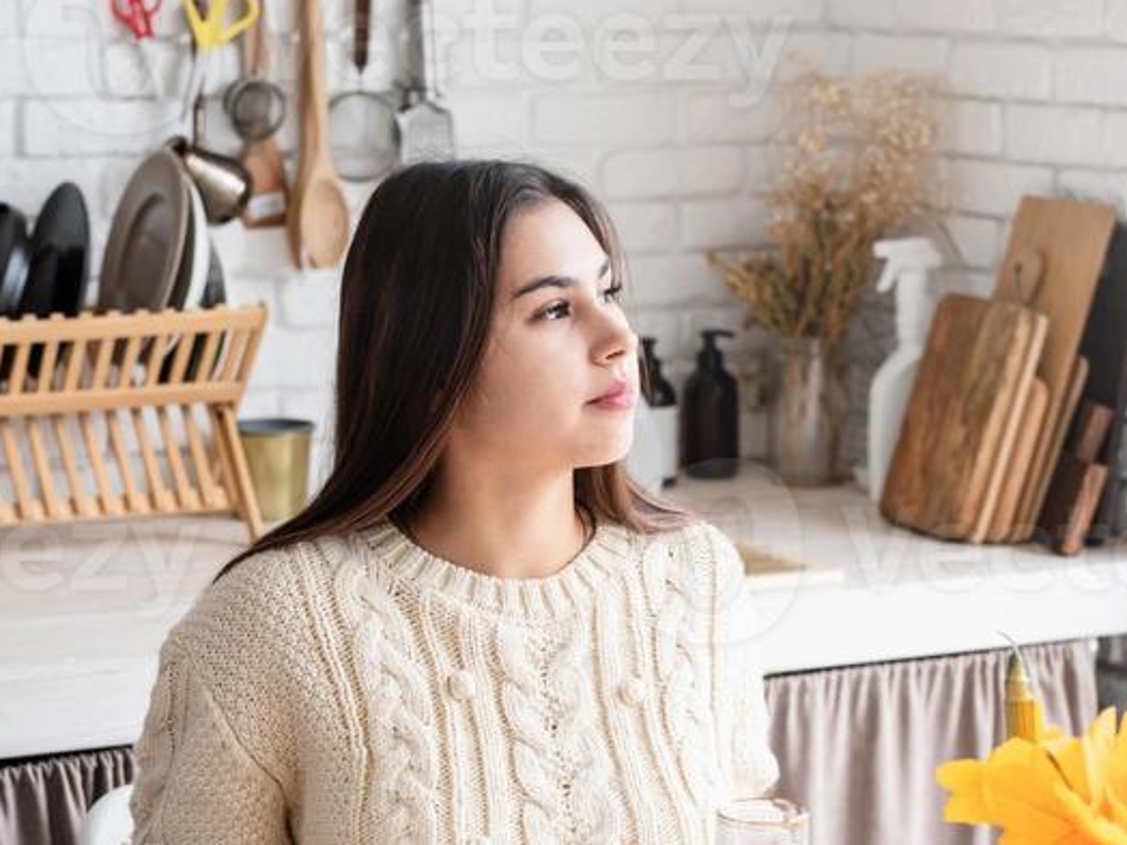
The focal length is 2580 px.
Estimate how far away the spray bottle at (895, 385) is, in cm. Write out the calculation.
Edge pixels: (893, 239), (880, 505)
Physical size: about 35.0 cm
Size in pixels = sqrt((893 - 880)^2 + (505 - 239)^2) = 266 px
Depth = focal length * physical size / size in pixels = 2580 * 35.0 / 266 = 339.5 cm
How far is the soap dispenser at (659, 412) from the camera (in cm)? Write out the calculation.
Edge pixels: (650, 336), (673, 483)
Physical size: about 20.0 cm
Size in pixels = sqrt((673 - 650)^2 + (483 - 336)^2) = 149 px
Depth = focal length * physical size / size in pixels = 2580 * 20.0 / 149 = 346.3 cm
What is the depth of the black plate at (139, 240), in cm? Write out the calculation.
Edge pixels: (170, 149), (129, 314)
Physical size: about 20.8 cm
Size in pixels = sqrt((170 - 129)^2 + (314 - 149)^2) = 170 px
Depth = focal length * physical size / size in pixels = 2580 * 20.8 / 170 = 315.7 cm
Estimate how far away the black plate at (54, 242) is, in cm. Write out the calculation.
Edge pixels: (69, 182), (50, 318)
Physical size: about 16.2 cm
Size in pixels = sqrt((69 - 50)^2 + (318 - 182)^2) = 137 px
Depth = focal length * physical size / size in pixels = 2580 * 16.2 / 137 = 305.1 cm
